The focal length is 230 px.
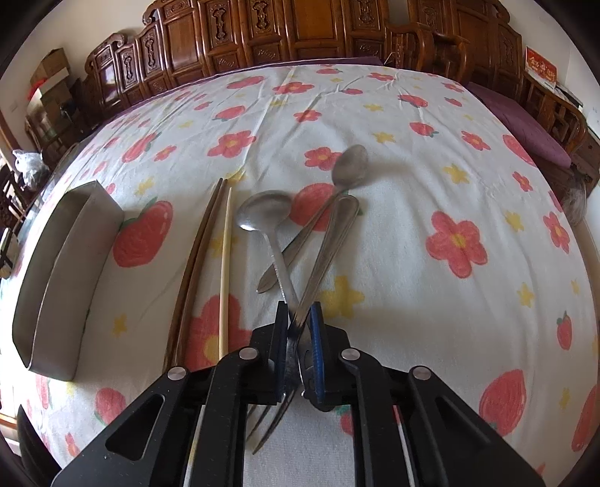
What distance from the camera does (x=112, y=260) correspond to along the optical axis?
172 mm

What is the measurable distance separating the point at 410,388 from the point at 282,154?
8.32 inches

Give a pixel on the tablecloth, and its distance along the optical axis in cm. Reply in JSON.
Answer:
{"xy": [413, 180], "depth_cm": 17.6}

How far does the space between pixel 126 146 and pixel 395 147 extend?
0.452 m

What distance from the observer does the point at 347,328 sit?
4.88 inches

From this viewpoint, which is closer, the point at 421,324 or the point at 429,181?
the point at 421,324

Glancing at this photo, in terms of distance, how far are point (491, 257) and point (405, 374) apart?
12.9 centimetres

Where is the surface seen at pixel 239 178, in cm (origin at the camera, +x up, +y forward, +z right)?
(6.8, 19.9, -5.4)

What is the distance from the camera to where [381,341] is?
11.7 centimetres

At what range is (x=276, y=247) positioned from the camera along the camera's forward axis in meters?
0.151

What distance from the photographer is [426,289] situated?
0.128 m

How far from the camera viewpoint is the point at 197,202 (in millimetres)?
191

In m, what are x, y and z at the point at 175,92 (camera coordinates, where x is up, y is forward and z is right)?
(0.435, 0.447, -0.333)

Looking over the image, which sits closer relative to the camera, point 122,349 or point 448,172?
point 122,349

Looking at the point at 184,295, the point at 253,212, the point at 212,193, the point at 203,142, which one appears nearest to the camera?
the point at 184,295

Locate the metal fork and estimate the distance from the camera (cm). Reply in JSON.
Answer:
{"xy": [330, 240], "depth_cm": 15.2}

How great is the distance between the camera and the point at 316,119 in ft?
0.791

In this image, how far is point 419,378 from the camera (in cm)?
6.2

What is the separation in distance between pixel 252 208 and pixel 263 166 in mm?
58
